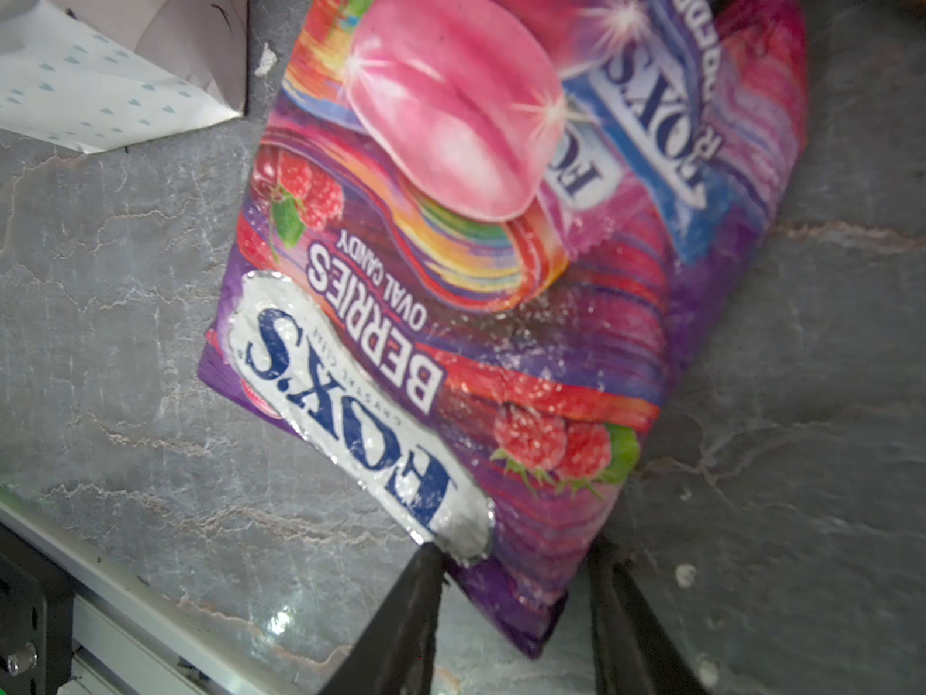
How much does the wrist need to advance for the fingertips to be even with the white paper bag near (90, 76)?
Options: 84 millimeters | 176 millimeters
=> 84 millimeters
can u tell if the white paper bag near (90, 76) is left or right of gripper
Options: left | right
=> left
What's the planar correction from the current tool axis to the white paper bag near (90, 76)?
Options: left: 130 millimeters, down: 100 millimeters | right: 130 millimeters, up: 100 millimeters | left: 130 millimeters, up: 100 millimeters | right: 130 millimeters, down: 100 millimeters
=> left: 130 millimeters, up: 100 millimeters
